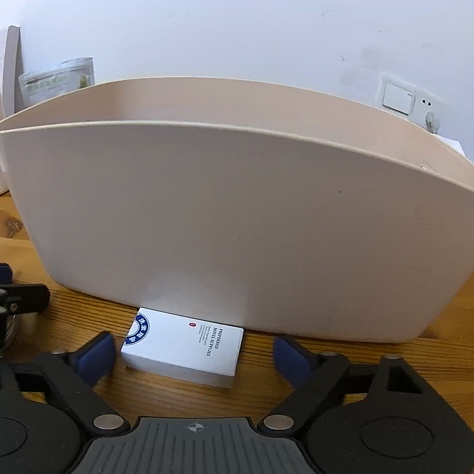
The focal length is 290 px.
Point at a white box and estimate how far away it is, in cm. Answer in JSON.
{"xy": [162, 344], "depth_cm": 14.5}
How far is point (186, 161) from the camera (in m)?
0.089
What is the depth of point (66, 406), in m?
0.062
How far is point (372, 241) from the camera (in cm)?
9.5
